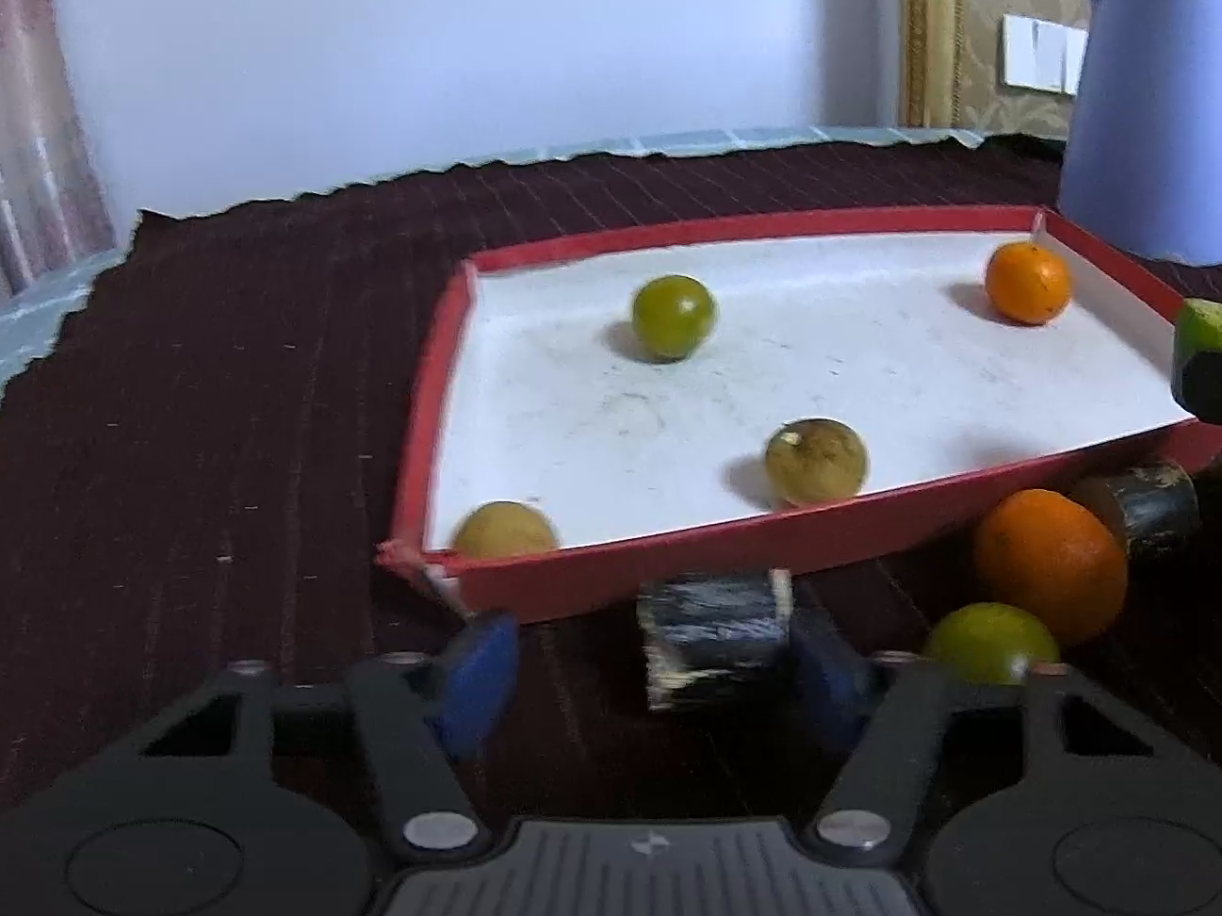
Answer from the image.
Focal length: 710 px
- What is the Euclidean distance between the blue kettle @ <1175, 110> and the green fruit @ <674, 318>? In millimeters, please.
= 372
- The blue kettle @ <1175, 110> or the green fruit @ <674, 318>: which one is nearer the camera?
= green fruit
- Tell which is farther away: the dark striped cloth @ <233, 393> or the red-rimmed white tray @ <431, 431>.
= dark striped cloth
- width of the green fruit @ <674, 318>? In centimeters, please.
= 3.5
